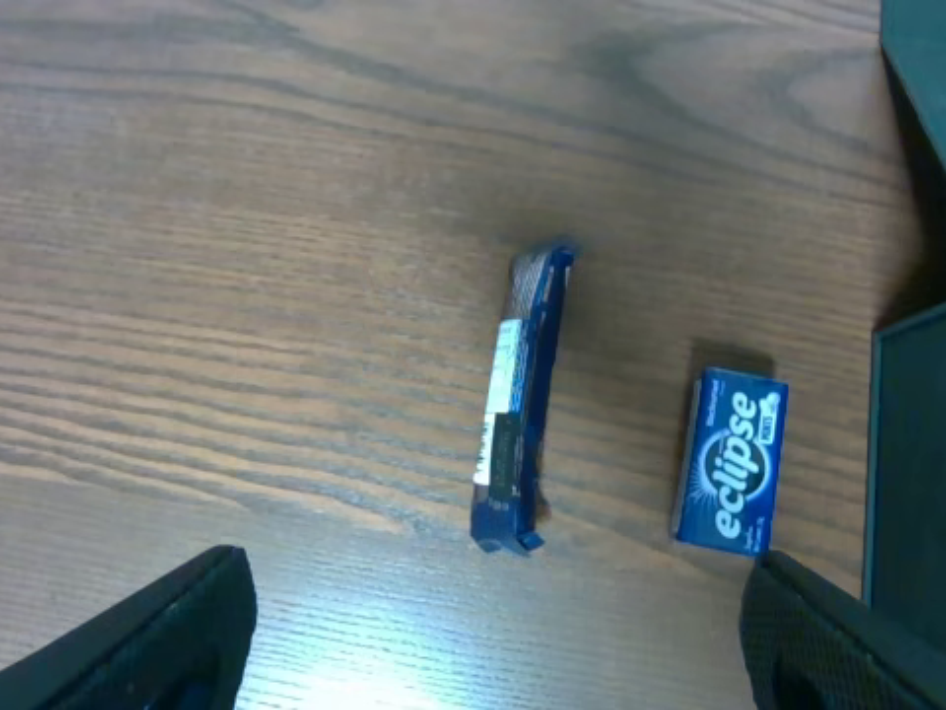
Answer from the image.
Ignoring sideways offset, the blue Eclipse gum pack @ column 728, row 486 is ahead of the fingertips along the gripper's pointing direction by 6 in.
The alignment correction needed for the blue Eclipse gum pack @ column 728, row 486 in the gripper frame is 4 in to the right and 4 in down.
